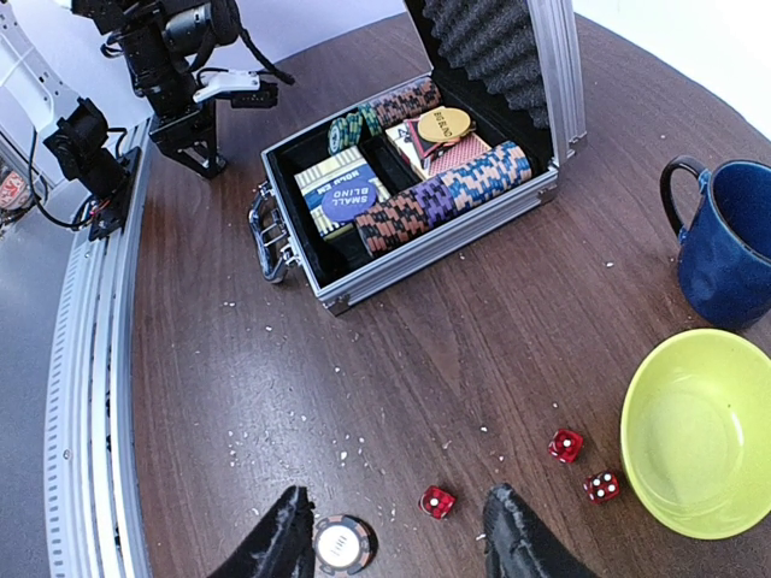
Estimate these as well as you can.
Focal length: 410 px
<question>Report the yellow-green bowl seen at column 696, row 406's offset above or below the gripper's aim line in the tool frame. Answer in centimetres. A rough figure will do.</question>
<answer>down: 6 centimetres</answer>
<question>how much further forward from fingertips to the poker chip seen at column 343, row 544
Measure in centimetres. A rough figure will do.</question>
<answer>7 centimetres</answer>
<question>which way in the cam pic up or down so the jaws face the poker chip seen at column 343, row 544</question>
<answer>down</answer>
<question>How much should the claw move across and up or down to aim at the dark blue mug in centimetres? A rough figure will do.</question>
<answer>right: 19 centimetres, up: 2 centimetres</answer>
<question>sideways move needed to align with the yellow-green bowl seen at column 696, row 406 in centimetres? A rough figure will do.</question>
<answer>right: 18 centimetres</answer>
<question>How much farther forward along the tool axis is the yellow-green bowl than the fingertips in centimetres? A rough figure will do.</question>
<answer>9 centimetres</answer>
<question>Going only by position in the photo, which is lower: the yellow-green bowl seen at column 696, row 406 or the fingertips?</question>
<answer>the fingertips</answer>
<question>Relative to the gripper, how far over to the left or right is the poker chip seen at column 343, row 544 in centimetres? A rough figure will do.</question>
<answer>left: 3 centimetres</answer>
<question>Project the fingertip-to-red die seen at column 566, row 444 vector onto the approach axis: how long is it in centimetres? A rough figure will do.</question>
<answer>9 centimetres</answer>
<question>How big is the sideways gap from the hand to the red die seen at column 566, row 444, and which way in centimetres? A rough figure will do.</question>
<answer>right: 10 centimetres</answer>
